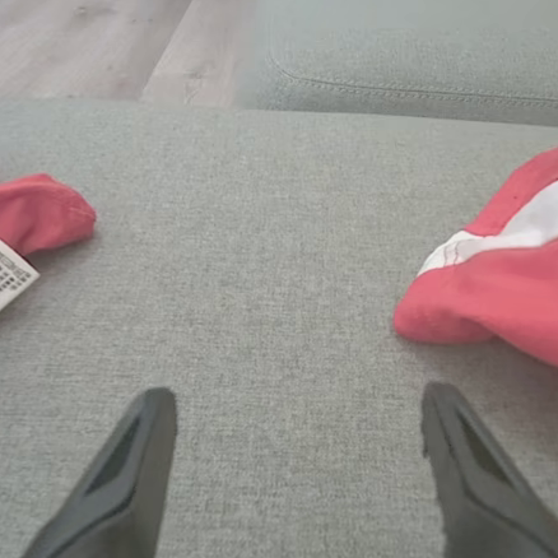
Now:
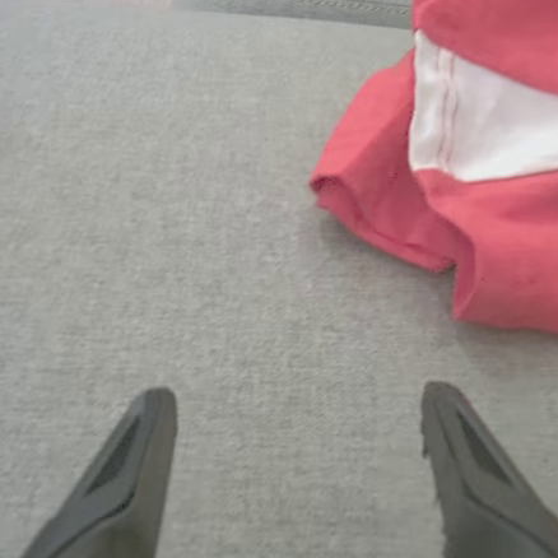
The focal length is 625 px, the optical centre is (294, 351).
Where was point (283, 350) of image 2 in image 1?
[352, 416]
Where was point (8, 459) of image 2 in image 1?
hidden
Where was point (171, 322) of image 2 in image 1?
[258, 392]
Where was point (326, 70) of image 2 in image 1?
[380, 165]
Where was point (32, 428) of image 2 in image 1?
hidden
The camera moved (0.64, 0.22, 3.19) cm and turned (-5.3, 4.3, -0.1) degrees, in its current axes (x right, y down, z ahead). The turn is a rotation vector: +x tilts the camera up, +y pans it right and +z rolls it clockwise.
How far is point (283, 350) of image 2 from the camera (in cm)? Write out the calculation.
Match in image 1: (352, 416)
Lens distortion: small
Without the rotation = (352, 416) rotated by (5.3, -4.3, 0.1) degrees = (305, 358)
Disparity in x = 305 - 283 = 22 px
Pixels from centre = 305 - 294 = 11 px
Depth = (focal length × move right - pixels from centre × move ahead) / disparity = (625 × 0.64 - 11 × 3.19) / 22 = (400 - 35.09) / 22 = 364.91 / 22 = 16.6 cm
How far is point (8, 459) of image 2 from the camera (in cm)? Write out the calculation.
Match in image 1: hidden, so can't triangulate
Depth by eye ≈ 13.7 cm
